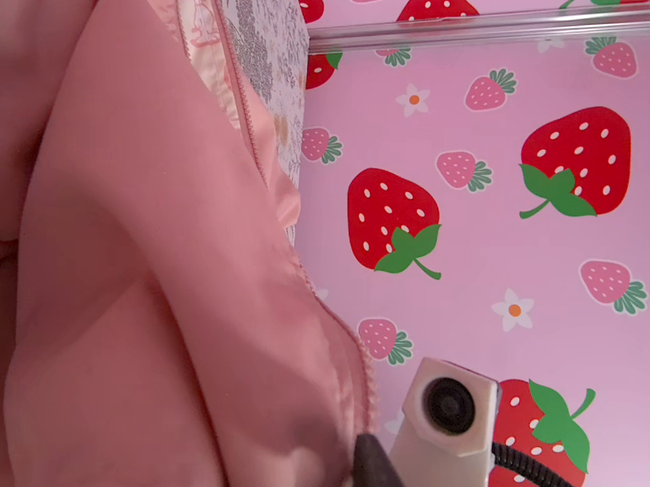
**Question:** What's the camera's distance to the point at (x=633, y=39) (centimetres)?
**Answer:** Roughly 73.7 centimetres

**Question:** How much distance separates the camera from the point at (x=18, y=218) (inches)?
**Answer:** Roughly 5.2 inches

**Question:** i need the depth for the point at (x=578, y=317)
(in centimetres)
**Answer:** Roughly 68.8 centimetres

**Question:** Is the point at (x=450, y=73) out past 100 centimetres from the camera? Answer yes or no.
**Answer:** No

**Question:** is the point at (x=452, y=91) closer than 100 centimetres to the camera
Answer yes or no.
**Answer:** Yes

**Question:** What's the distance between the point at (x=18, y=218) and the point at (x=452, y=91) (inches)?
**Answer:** Roughly 30.5 inches

